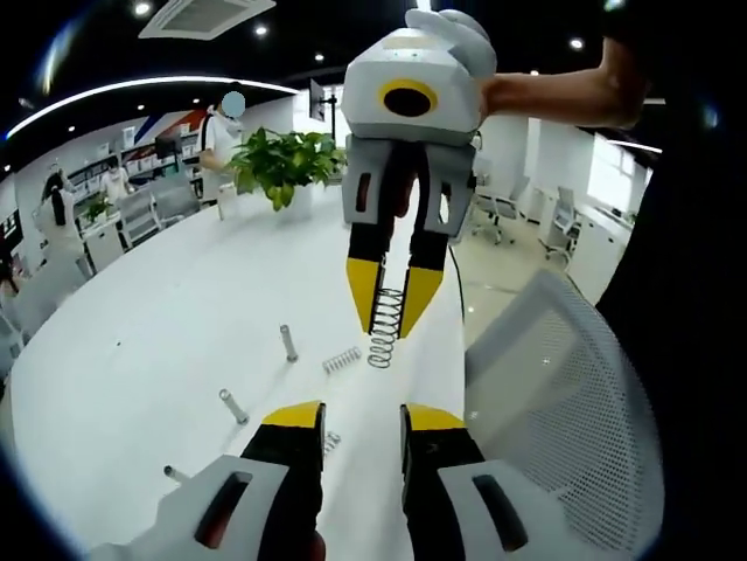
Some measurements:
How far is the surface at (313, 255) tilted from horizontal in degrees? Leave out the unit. 0
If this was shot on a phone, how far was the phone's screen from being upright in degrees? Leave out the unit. 32
